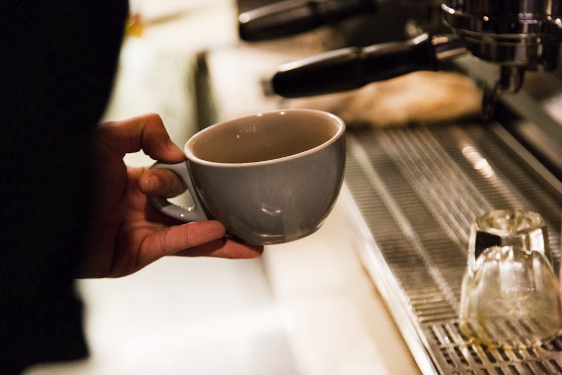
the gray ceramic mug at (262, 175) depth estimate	49.8 cm
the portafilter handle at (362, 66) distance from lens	65.6 cm
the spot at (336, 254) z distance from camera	67.9 cm
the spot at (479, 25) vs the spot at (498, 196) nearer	the spot at (479, 25)
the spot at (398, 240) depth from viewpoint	67.4 cm
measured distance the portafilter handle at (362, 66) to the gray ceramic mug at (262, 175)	19.0 cm
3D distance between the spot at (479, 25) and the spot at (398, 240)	17.2 cm
